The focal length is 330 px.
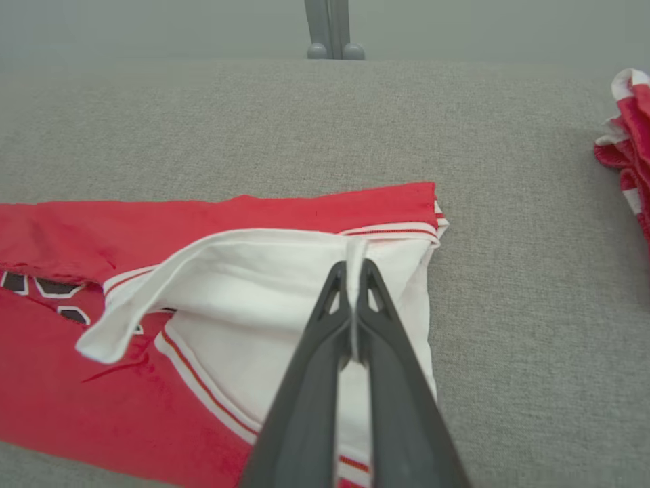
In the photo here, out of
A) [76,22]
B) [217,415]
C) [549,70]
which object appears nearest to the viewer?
[217,415]

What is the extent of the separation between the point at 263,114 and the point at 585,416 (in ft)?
0.982

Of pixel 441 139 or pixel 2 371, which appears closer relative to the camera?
pixel 2 371

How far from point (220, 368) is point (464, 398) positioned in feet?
0.396

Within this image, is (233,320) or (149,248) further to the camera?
(149,248)

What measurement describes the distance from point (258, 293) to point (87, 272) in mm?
124

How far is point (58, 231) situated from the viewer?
227 millimetres

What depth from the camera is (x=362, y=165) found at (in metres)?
0.246

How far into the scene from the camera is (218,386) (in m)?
0.162

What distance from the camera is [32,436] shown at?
0.581 feet

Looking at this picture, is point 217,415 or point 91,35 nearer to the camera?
point 217,415

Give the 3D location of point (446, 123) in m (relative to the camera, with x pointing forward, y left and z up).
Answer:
(0.265, -0.098, 0.097)

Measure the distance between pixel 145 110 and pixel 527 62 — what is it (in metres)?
0.590

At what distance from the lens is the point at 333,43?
0.614 m

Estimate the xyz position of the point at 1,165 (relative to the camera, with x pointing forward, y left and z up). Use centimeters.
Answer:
(29.7, 28.7, 7.0)

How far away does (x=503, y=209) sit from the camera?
0.214 meters

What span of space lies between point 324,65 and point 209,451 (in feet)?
1.111

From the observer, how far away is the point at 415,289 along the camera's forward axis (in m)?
0.177

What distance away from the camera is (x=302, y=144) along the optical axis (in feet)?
0.868

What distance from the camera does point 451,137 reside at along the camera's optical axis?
25.5 cm

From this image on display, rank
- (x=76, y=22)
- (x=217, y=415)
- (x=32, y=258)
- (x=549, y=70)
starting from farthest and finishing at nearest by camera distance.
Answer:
1. (x=76, y=22)
2. (x=549, y=70)
3. (x=32, y=258)
4. (x=217, y=415)

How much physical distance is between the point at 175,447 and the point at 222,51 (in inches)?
28.44

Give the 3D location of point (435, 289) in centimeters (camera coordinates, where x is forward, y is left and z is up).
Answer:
(19.0, -6.3, -2.6)
